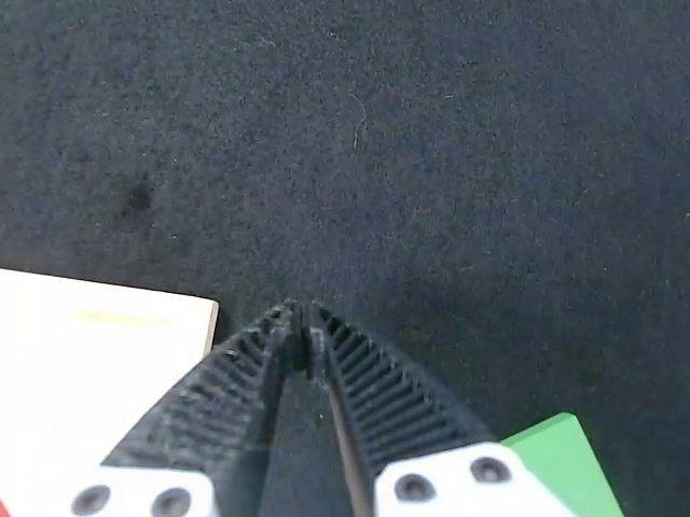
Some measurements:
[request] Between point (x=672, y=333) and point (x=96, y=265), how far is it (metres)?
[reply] 0.202
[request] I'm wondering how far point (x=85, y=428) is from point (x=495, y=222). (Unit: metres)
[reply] 0.155
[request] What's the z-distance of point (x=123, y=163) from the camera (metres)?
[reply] 0.178
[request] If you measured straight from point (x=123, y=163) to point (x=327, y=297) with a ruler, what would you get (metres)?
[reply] 0.088
